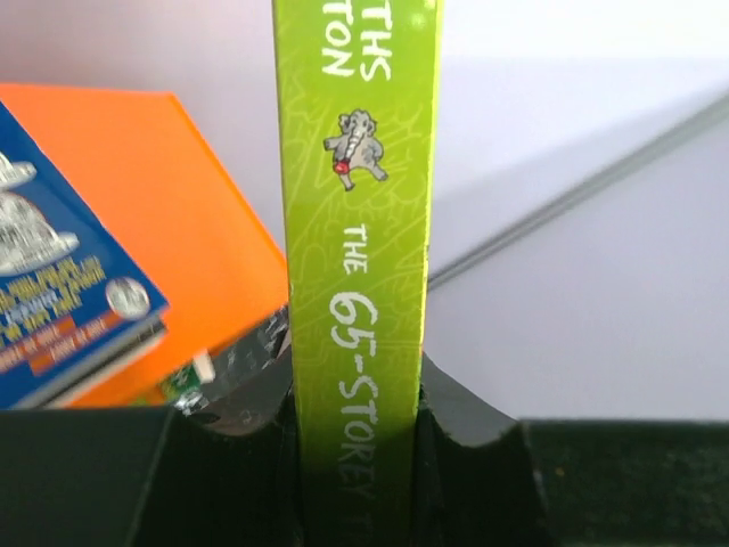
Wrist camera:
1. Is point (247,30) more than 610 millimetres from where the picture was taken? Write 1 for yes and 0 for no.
0
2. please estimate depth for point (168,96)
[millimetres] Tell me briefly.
435 millimetres.
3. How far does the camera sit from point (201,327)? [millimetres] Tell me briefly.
Looks like 333 millimetres.
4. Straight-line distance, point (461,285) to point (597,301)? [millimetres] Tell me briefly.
Best guess: 315 millimetres.
